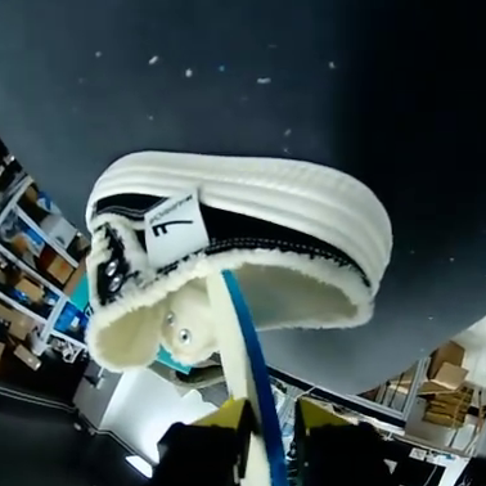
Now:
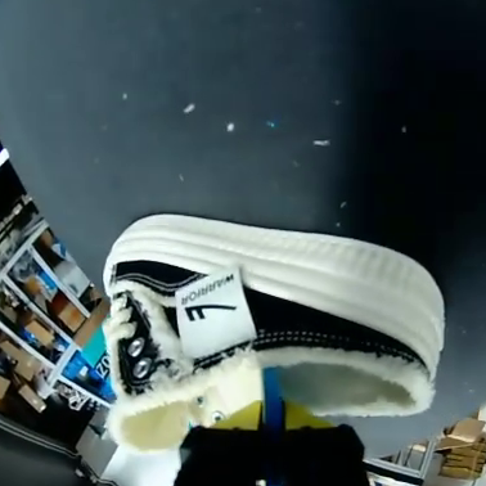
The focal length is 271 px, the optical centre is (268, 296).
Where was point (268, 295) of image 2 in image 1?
[220, 209]
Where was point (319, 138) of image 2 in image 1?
[261, 76]
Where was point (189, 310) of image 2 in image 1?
[155, 228]
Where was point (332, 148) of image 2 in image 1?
[275, 85]
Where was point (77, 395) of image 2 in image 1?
[70, 347]
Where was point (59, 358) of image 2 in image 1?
[51, 312]
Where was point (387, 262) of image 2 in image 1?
[328, 179]
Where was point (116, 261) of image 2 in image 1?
[96, 199]
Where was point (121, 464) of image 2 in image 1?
[117, 411]
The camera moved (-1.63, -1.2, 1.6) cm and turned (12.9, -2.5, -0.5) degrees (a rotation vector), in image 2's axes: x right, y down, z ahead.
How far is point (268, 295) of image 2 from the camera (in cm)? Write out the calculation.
Same point in image 1: (220, 209)
Lens distortion: small
With the camera's turn undone = (220, 209) rotated by (-12.9, 2.5, 0.5) degrees = (234, 273)
Disparity in x = 234 - 268 = -34 px
Pixels from centre = 234 - 268 = -34 px
Depth = (focal length · move right - pixels from centre · move ahead) / disparity = (271 · (-1.63) - (-34) · 1.6) / (-34) = (-441.73 - (-54.4)) / (-34) = -387.33 / (-34) = 11.4 cm
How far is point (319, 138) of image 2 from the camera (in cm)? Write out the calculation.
Same point in image 1: (261, 76)
Lens distortion: too large to triangulate
Estimated depth ≈ 8.2 cm
